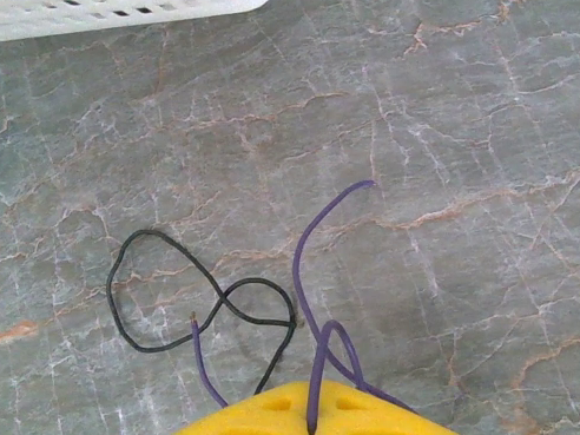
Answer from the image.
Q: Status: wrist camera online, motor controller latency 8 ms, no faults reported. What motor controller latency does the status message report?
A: The reported motor controller latency is 8 ms.
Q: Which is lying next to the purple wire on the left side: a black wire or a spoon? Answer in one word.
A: Wire
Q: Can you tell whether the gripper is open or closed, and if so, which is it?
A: Can't tell from this view
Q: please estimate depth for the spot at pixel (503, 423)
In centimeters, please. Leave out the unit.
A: 13.5
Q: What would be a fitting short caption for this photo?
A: Tangled wires on a marbled surface
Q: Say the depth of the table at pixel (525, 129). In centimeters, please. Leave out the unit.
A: 15.2
